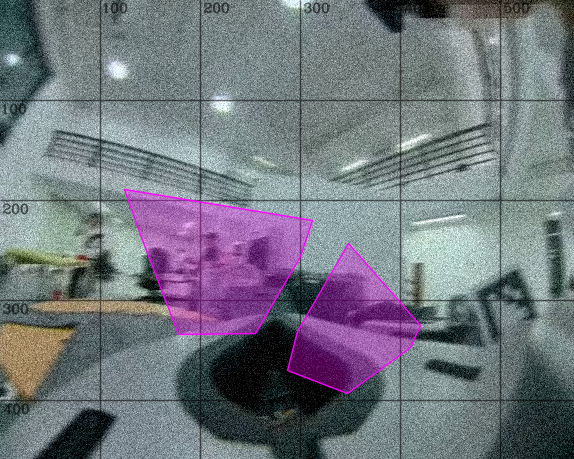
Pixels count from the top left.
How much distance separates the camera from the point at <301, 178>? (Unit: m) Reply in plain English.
That's 3.37 m.
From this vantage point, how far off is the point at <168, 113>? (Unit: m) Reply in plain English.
Close to 3.80 m.
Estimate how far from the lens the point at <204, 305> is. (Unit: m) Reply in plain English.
1.46 m.
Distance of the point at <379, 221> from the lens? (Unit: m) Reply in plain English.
The point at <379, 221> sits about 2.04 m away.
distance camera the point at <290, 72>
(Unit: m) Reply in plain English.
3.75 m, roughly.
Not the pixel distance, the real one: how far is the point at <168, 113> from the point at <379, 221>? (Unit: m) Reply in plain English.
It comes to 6.02 m.
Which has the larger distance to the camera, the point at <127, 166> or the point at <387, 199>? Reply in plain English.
The point at <127, 166> is farther.
